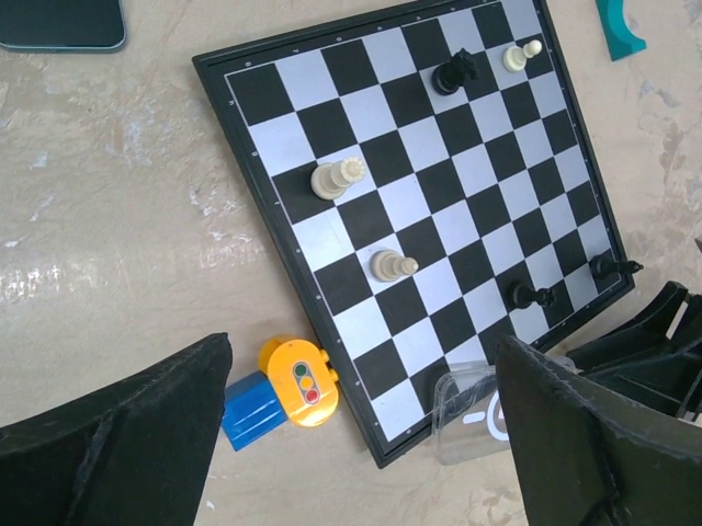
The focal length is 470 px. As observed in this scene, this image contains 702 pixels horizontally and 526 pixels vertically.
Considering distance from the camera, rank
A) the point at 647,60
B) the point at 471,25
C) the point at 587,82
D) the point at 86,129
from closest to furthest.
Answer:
the point at 86,129 → the point at 471,25 → the point at 587,82 → the point at 647,60

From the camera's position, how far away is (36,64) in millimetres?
295

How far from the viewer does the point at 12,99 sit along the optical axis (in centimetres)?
29.1

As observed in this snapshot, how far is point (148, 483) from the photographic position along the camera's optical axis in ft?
0.324

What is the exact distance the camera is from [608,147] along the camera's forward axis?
472 mm

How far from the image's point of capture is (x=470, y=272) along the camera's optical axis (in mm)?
382

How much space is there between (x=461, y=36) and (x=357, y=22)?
9.3cm

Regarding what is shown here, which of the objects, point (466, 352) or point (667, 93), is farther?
point (667, 93)

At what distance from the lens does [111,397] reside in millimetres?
96

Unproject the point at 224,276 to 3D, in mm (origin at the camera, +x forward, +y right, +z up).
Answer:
(333, -87, -10)

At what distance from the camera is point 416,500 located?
1.269 ft

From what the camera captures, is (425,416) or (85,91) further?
(425,416)

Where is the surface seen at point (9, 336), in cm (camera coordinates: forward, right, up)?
(29.0, -19.9, -4.4)

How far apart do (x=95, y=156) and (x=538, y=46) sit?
1.102 ft

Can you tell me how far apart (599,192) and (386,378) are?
27.7cm

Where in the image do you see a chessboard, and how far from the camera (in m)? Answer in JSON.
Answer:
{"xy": [409, 164], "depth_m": 0.362}

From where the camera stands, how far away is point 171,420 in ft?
0.357

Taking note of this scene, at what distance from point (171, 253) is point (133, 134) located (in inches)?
3.15
